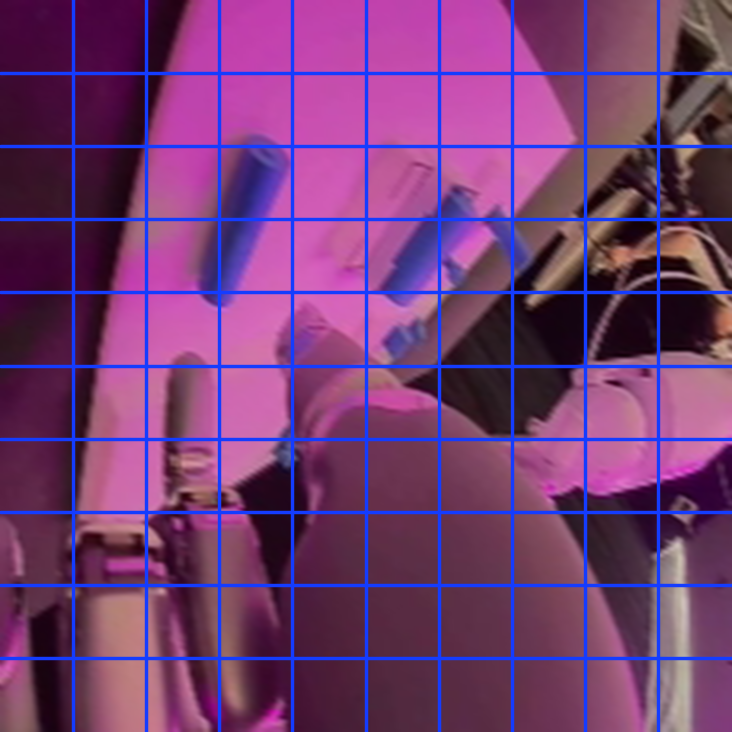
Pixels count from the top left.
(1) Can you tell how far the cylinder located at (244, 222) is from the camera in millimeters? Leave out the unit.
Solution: 127
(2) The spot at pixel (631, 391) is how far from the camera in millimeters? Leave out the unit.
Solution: 410
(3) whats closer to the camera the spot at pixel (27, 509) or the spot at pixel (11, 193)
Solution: spot at pixel (11, 193)
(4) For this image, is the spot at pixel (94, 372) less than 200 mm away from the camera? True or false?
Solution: true
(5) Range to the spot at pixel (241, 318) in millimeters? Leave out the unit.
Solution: 195
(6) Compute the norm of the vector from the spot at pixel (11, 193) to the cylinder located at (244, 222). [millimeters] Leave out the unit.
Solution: 67
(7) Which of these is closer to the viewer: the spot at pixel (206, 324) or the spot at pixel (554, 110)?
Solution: spot at pixel (206, 324)
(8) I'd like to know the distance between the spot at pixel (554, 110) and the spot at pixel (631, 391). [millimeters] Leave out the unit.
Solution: 243
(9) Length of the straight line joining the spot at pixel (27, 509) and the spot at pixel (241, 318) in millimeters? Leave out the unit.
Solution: 135
